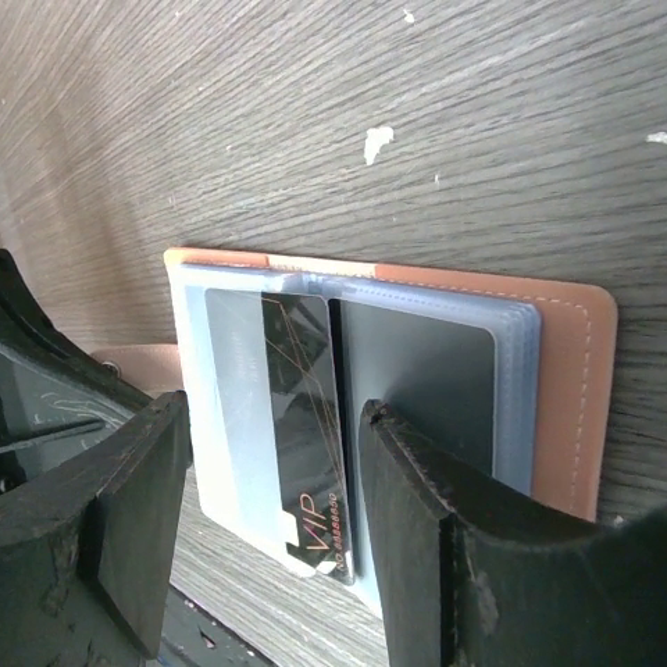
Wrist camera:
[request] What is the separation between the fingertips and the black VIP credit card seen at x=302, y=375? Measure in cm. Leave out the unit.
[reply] 2.0
